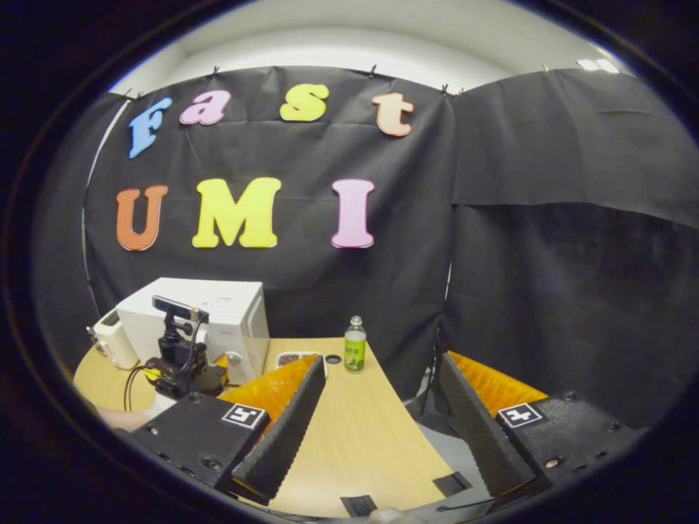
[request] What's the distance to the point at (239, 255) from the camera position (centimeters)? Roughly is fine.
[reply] About 87 cm.
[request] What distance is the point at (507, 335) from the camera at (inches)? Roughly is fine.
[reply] That's 27 in.
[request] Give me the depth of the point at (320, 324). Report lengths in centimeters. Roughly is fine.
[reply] That's 97 cm.
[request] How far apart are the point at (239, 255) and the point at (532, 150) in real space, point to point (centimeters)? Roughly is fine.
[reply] Approximately 117 cm.
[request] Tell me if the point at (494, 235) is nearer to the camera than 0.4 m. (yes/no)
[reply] no
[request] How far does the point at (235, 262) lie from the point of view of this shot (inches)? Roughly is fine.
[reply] Approximately 34 in.
